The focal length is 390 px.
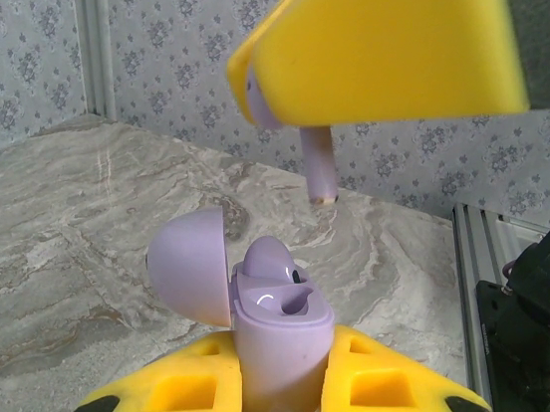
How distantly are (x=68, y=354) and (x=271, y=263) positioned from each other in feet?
1.08

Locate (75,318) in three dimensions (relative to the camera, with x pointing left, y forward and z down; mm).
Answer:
(193, 373, 109)

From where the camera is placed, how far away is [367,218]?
1.976 ft

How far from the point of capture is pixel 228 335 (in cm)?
8.2

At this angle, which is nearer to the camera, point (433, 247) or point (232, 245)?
point (232, 245)

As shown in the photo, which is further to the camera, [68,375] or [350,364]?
[68,375]

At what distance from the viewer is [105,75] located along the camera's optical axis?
0.78 meters

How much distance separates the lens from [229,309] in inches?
3.10

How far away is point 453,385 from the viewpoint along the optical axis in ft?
0.21

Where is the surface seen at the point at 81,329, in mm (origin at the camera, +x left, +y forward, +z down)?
(183, 364, 117)

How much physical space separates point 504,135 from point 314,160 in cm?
65.5

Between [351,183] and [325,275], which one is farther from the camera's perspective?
[351,183]

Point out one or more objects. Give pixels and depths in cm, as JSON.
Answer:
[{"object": "charging case", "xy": [277, 340], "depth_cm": 7.2}, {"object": "earbud", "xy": [320, 162], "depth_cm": 7.5}]

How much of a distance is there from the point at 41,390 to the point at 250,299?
32.5cm

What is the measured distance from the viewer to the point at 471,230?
0.62m

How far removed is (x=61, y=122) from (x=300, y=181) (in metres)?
0.45

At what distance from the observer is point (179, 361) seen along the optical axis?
72 mm

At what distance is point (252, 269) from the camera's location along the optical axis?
9.1cm
